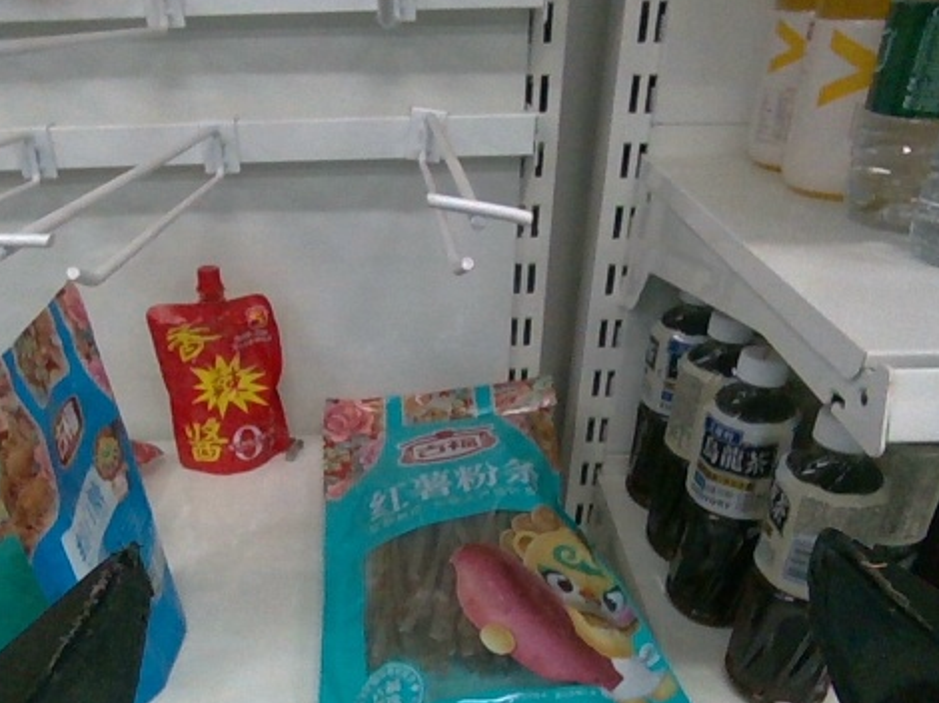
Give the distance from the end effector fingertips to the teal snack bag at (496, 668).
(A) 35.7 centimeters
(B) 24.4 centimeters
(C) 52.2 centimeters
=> (A)
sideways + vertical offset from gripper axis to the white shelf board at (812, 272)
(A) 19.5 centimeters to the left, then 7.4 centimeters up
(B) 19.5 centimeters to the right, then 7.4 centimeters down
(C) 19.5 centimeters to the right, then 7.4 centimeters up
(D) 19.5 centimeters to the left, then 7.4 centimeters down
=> (B)
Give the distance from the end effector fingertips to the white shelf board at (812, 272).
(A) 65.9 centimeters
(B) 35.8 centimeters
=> (B)
